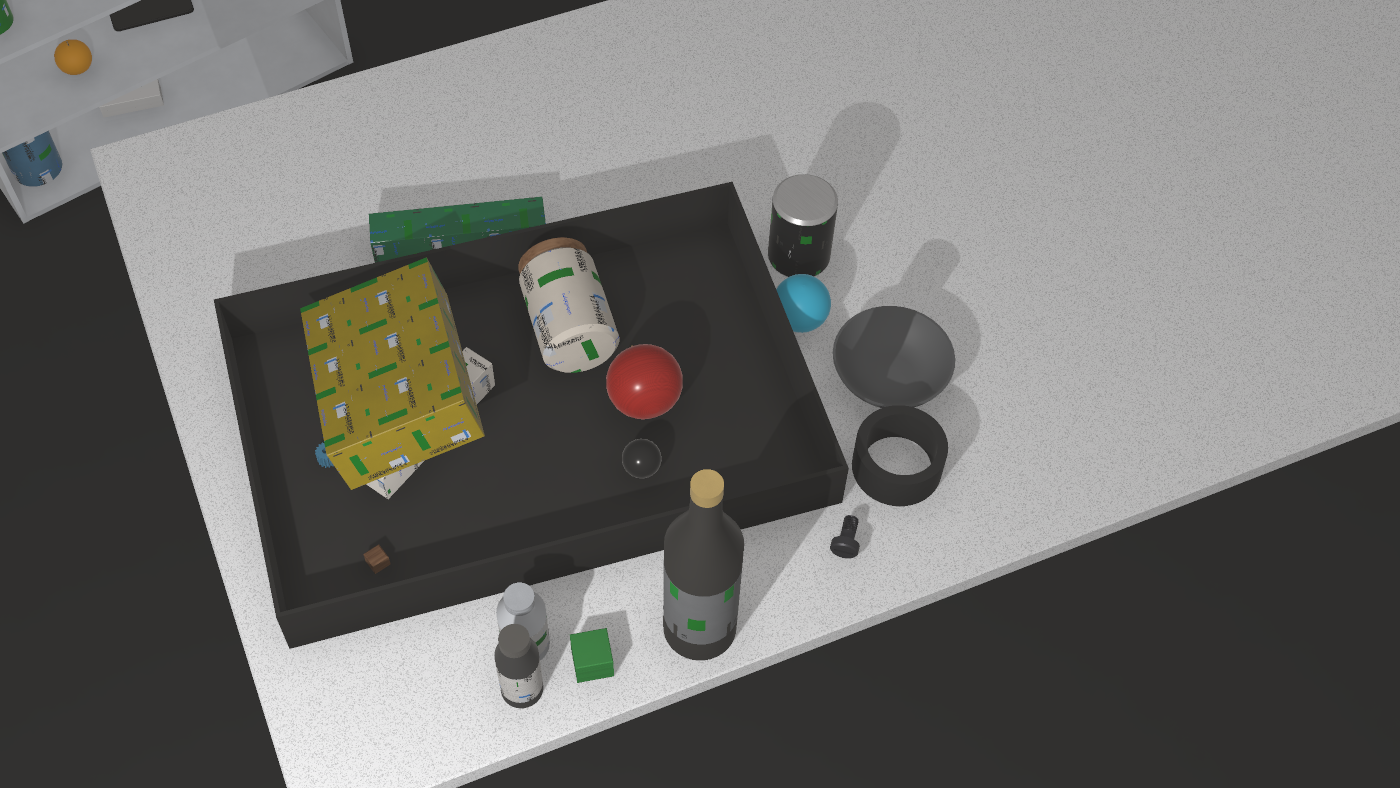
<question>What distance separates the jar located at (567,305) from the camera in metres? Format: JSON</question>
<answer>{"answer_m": 1.9}</answer>
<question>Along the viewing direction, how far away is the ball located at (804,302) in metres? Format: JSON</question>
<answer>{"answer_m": 2.0}</answer>
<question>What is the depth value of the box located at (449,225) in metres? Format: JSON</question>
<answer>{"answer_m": 2.0}</answer>
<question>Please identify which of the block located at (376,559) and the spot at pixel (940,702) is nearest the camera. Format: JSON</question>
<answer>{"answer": "block located at (376,559)"}</answer>
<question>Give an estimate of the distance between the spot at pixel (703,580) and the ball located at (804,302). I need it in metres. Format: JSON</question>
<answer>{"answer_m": 0.4}</answer>
